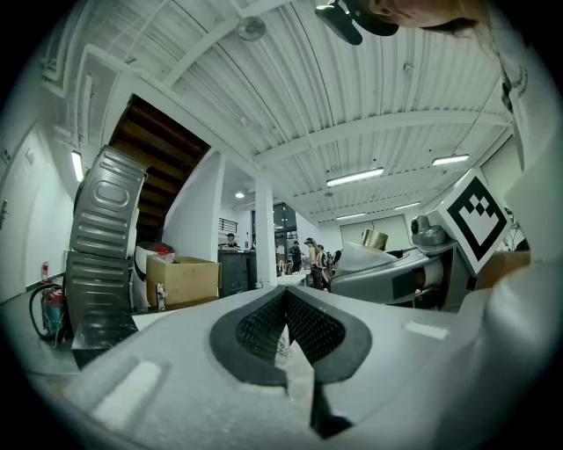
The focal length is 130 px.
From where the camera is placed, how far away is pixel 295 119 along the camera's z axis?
1532 millimetres

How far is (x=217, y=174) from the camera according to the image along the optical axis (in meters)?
1.60

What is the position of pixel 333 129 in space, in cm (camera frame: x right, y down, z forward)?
(70.1, -132.3, 158.8)

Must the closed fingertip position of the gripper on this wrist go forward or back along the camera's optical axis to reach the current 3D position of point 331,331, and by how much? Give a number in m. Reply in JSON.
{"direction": "back", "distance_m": 0.052}

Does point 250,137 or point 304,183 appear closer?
point 250,137

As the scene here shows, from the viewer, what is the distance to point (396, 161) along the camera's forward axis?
7.310ft

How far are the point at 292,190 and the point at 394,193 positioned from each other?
345.8cm

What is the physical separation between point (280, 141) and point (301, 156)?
516 millimetres

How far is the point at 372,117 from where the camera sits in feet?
4.42

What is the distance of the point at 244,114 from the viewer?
4.536ft

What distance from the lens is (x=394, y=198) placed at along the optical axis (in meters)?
3.86

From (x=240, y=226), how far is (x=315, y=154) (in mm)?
6487

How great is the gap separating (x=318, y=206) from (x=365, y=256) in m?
4.61

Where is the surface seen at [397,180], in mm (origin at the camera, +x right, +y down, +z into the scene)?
(2984, -1129, 2809)

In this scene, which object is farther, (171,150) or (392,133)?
(392,133)

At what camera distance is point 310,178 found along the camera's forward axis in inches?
116.96

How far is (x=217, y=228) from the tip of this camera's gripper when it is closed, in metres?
1.58

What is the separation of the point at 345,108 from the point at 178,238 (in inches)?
120.27

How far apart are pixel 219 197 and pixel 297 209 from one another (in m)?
2.75

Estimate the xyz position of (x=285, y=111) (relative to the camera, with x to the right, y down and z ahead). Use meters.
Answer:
(0.017, -1.430, 1.401)

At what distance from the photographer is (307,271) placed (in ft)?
10.74

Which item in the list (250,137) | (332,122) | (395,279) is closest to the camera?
(395,279)

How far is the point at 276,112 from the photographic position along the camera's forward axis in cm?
141.9

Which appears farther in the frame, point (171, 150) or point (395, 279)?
point (171, 150)

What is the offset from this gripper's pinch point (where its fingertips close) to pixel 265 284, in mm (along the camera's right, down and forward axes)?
(-257, 756, 1548)

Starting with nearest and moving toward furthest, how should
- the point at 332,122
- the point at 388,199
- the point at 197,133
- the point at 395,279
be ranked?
the point at 395,279 → the point at 197,133 → the point at 332,122 → the point at 388,199

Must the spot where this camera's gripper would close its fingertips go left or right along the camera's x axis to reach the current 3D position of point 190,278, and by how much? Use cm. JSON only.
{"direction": "left", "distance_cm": 75.3}
